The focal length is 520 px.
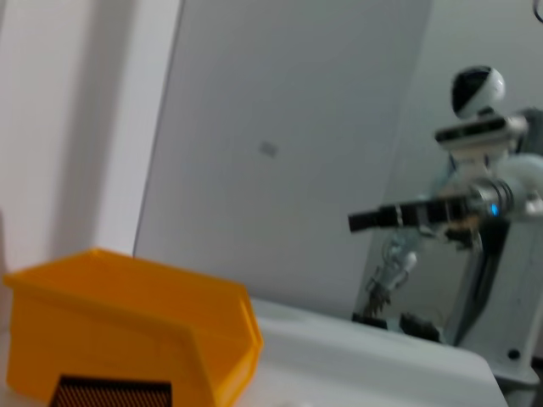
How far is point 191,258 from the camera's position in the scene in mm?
902

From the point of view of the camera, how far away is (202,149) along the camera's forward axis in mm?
859

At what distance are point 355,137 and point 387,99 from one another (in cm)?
7.5

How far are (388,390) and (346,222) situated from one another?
305mm

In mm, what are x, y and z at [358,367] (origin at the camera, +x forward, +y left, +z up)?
(669, -119, -209)

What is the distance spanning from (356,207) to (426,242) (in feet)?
3.750

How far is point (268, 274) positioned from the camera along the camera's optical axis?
0.890m

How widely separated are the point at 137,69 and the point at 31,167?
0.244 m

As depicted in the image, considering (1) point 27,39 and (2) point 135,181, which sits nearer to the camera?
(1) point 27,39

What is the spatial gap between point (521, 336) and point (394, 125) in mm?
1466

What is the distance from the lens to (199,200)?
34.64 inches

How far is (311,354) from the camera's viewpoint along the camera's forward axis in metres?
0.683

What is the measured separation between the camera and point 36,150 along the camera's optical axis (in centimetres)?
56.0

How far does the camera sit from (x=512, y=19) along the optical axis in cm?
236.7

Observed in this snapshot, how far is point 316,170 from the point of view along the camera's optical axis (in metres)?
0.844

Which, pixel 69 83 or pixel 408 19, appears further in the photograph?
pixel 408 19

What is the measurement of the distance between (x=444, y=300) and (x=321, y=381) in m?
1.878

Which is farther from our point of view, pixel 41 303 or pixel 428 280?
pixel 428 280

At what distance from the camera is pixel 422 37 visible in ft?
2.552

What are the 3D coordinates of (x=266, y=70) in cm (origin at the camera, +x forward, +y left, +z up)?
(81.9, -0.2, 21.4)

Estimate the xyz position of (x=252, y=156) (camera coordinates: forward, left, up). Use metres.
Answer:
(0.852, 0.022, 0.082)

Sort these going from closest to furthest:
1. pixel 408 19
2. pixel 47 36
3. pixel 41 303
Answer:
pixel 41 303, pixel 47 36, pixel 408 19

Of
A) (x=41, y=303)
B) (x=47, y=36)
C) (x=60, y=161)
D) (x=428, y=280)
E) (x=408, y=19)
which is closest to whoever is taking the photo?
(x=41, y=303)
